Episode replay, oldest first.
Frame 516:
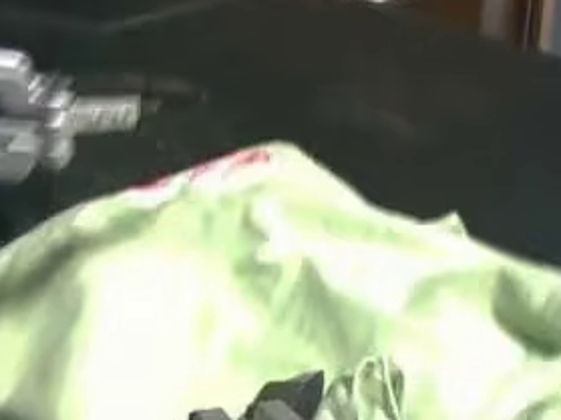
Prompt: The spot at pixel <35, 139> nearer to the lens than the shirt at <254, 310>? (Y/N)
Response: Y

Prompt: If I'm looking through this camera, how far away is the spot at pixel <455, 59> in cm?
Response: It's 59.9 cm away.

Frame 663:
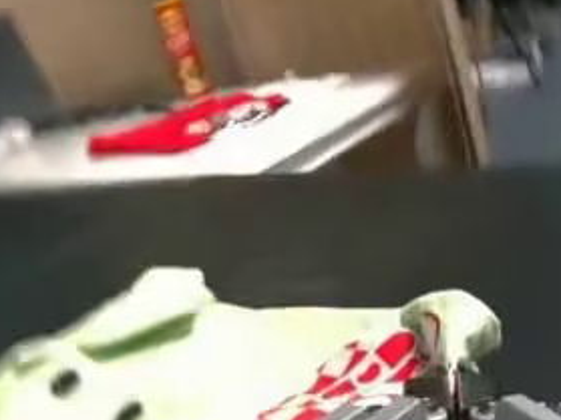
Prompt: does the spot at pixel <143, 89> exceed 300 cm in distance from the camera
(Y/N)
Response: N

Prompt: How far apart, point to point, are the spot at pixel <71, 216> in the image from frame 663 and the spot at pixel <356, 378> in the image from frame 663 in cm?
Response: I'd say 58.8 cm.

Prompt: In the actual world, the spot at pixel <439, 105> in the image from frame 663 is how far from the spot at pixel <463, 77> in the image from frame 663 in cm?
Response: Best guess: 19.8 cm.

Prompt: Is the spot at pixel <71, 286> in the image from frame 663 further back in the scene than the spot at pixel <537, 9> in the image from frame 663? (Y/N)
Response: N

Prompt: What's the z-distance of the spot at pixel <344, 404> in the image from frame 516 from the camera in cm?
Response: Maybe 25.7 cm.

